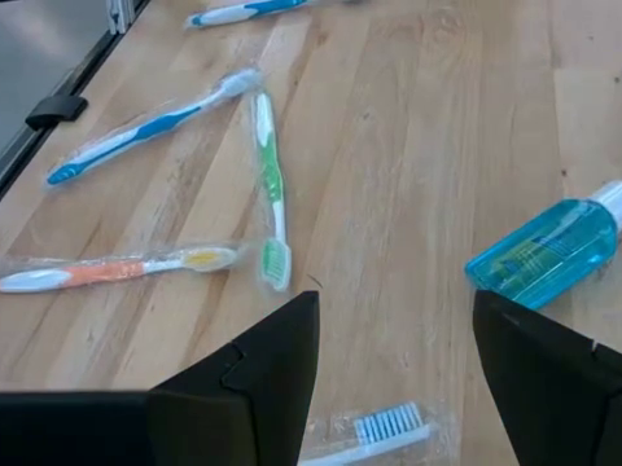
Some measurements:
Panning which way, right or left, would bring the teal bottle at (551, 253) through the centre of the view before it exits? Return JSON.
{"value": "right"}

Could the gripper sweep through the whole right half of the photo and hit the white cap at (620, 196)? Return JSON.
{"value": "yes"}

Moving sideways at a steady speed, the teal bottle at (551, 253) would exit the picture slowest by heading which way, right or left? Return JSON.
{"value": "left"}

